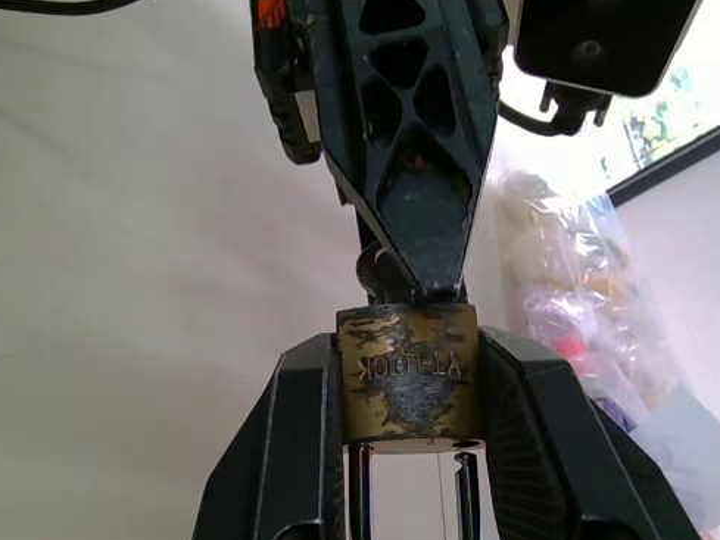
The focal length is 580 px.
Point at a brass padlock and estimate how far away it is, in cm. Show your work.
Pixel: (410, 372)
Opposite edges: (407, 305), (407, 439)
Size in the image = 439 - 305 = 134 px
Real size: about 2.2 cm
Depth = focal length * real size / size in the image = 580 * 2.2 / 134 = 9.5 cm
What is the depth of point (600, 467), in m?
0.062
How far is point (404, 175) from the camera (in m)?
0.096
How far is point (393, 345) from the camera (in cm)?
9.4
